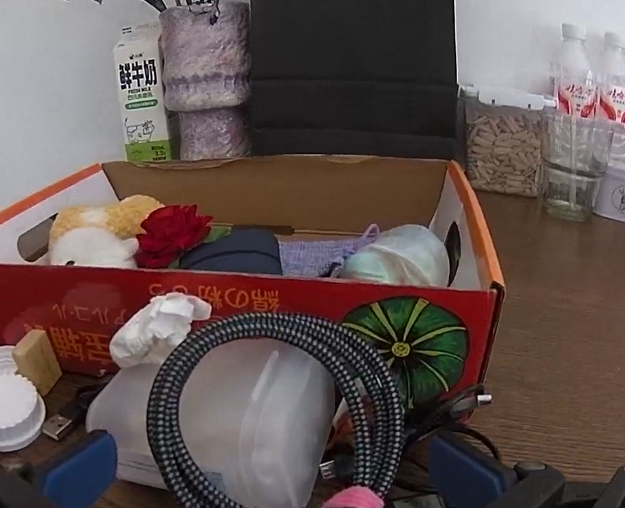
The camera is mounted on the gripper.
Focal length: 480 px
Which object, the surface at [198, 406] or the surface at [621, 447], has more distance to the camera?
The more distant is the surface at [621, 447].

Can you estimate how far the surface at [198, 406] is from the surface at [408, 320]?
About 8.8 centimetres.

Any idea how far the surface at [227, 184] is from the surface at [350, 443]?
approx 29.6 centimetres

Kindly provide the distance between the surface at [230, 4] and the surface at [621, 447].
I'd say 62.4 centimetres.

So how far away from us is the surface at [408, 320] in this picture?
It's 18.8 centimetres away.

